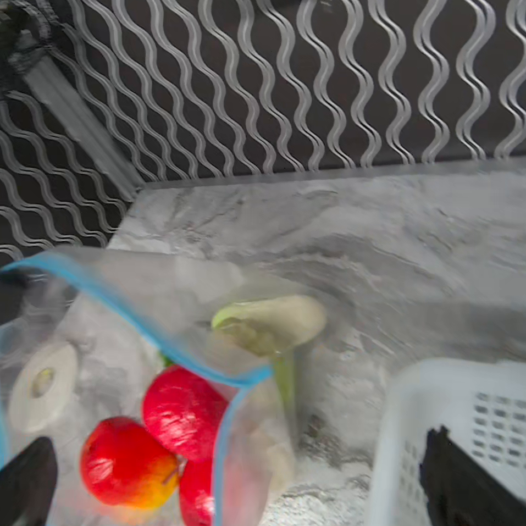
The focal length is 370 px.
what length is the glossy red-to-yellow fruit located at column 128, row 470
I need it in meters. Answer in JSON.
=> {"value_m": 0.064}
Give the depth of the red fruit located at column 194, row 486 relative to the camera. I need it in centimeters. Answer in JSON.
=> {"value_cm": 22.9}
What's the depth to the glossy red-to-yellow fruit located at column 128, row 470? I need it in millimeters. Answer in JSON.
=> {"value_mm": 222}
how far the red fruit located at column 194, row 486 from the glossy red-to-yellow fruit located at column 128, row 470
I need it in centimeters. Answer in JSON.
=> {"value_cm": 4.2}
